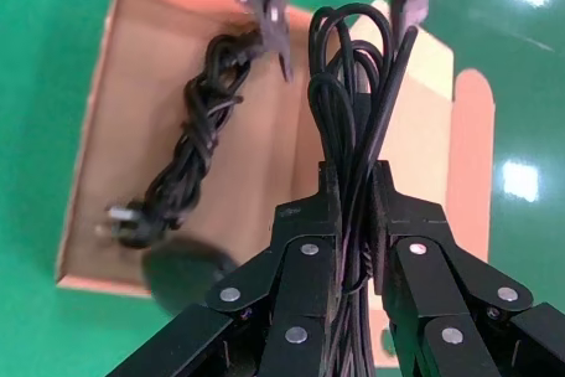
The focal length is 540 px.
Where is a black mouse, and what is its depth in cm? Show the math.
Position in the image: (185, 270)
Edge pixels: (152, 298), (207, 243)
Apparent size = sqrt((207 - 152)^2 + (298 - 243)^2) = 78 px
Physical size: about 5.7 cm
Distance from the camera = focal length * physical size / apparent size = 540 * 5.7 / 78 = 39.5 cm
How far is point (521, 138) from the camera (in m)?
0.60
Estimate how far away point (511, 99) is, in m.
0.60
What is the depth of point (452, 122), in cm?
55.7
